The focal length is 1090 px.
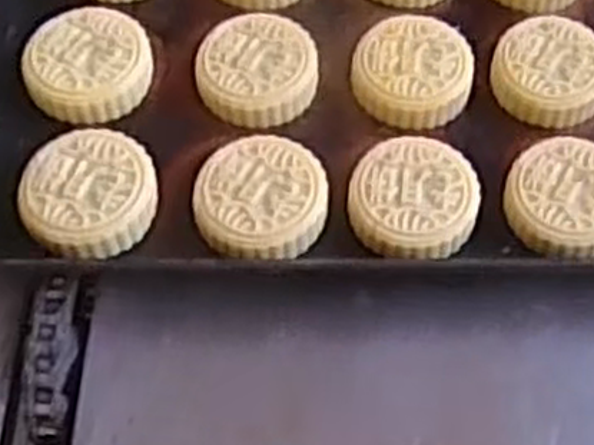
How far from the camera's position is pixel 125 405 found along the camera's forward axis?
58.3 centimetres

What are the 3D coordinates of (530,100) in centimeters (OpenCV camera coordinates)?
(13.9, -7.2, 63.3)

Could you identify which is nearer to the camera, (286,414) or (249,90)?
(286,414)

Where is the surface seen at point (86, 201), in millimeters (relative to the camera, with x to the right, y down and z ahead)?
(-110, -12, 596)

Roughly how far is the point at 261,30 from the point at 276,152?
0.092m

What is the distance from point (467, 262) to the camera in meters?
0.600

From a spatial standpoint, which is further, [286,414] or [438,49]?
[438,49]

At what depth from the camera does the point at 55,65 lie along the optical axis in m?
0.641

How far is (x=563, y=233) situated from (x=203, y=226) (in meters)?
0.194

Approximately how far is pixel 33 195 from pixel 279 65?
0.156 m

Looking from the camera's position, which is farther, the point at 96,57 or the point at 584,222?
the point at 96,57

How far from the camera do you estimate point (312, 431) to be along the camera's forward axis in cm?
56.8

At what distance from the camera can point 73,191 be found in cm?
59.8

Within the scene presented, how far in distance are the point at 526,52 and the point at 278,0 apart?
161 millimetres

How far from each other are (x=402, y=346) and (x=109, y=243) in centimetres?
16.6

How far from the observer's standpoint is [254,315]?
1.989 feet

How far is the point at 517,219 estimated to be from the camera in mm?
595

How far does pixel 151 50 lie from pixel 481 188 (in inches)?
8.47

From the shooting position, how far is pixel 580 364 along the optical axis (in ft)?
1.908

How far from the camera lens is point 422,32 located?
0.649 meters

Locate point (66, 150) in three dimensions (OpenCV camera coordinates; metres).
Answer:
(-0.124, -0.040, 0.610)
